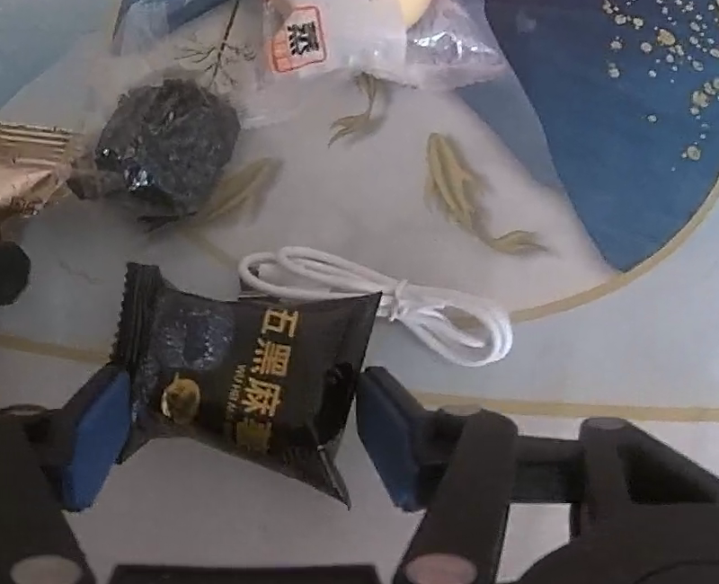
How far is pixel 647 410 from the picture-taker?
0.598ft

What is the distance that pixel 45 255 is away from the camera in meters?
0.207

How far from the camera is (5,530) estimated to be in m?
0.060

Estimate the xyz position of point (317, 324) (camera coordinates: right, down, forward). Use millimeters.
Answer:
(-9, 7, 148)

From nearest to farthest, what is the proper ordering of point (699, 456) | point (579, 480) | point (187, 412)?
point (579, 480) → point (187, 412) → point (699, 456)

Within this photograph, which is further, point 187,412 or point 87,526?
point 87,526

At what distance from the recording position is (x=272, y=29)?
20.5cm

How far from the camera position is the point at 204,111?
7.53 inches

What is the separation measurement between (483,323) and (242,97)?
11.3 centimetres

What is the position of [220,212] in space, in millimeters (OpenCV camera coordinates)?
(-44, -25, 209)

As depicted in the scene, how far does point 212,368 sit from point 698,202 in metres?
0.164

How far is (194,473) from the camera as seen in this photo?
0.182 m

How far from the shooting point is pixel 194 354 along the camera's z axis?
146 mm

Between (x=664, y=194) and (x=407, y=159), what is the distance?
0.287 feet

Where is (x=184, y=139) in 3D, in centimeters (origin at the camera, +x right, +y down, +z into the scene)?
(-5.1, -4.5, 18.9)

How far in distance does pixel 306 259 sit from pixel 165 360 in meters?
0.066

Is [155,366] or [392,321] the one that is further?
[392,321]

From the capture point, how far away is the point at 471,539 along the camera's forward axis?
6.8 centimetres

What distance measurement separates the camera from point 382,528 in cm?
17.5

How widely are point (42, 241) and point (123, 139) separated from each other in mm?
54

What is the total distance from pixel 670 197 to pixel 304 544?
6.11 inches

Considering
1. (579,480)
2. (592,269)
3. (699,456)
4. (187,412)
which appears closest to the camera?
(579,480)

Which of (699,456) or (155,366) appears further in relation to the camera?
(699,456)
